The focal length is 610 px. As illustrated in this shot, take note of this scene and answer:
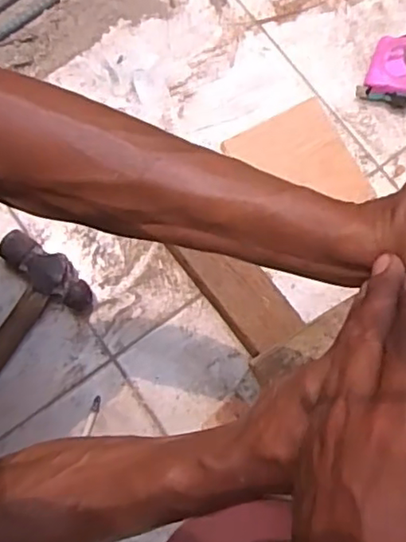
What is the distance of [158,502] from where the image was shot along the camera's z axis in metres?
0.356

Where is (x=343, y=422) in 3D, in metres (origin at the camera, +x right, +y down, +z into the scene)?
(0.056, 0.060, 0.248)

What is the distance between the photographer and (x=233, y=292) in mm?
675

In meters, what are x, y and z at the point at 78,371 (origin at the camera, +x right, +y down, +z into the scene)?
(-0.144, 0.115, 0.698)

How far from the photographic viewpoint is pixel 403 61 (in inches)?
30.11

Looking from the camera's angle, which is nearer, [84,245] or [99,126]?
[99,126]

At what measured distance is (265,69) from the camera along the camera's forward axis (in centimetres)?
79.9

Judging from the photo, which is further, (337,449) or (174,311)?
(174,311)

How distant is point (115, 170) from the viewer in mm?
320

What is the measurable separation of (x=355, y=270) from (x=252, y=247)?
2.14 inches

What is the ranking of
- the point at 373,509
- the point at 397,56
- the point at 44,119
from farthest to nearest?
the point at 397,56
the point at 44,119
the point at 373,509

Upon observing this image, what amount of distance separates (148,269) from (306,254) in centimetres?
42.2

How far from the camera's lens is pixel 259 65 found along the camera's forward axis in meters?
0.800

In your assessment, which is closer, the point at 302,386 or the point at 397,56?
the point at 302,386

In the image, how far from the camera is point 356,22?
2.705ft

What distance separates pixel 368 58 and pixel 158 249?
1.220ft

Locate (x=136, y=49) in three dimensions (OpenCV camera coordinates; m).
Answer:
(-0.087, -0.289, 0.794)

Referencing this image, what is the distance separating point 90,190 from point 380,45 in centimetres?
58.2

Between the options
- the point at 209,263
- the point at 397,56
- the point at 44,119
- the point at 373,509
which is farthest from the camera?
the point at 397,56

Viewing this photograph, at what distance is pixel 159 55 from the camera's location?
794 millimetres

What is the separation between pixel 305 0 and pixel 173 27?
0.184 meters

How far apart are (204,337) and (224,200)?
41.1cm

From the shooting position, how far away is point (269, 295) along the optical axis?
676 millimetres
